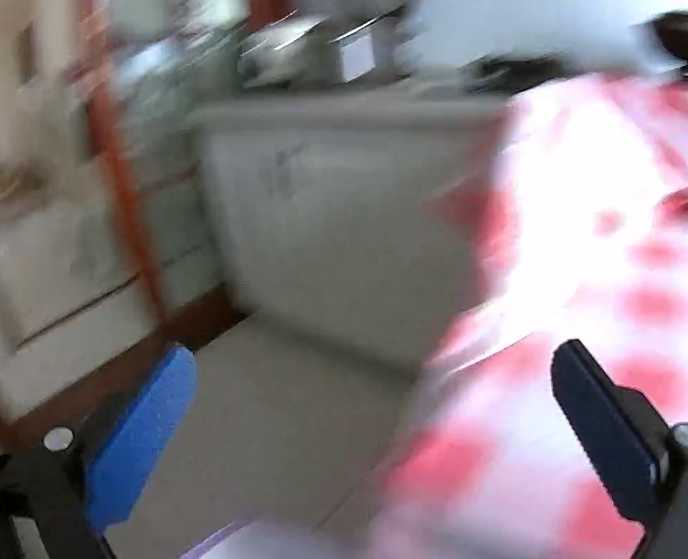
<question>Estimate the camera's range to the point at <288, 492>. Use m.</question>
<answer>0.96 m</answer>
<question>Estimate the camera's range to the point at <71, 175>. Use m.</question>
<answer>1.18 m</answer>
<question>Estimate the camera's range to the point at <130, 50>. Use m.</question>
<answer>1.16 m</answer>
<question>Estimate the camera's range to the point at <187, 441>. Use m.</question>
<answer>1.13 m</answer>
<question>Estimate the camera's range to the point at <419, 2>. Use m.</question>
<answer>1.14 m</answer>
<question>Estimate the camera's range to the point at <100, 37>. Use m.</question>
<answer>1.04 m</answer>
